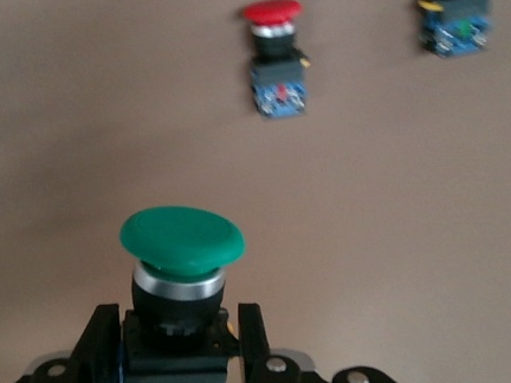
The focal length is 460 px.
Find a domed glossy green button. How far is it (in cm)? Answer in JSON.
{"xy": [185, 241], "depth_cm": 13.2}
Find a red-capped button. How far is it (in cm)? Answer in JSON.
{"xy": [277, 11], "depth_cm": 29.2}
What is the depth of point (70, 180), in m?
0.364
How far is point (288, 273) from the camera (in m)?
0.422
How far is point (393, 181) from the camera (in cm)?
38.7
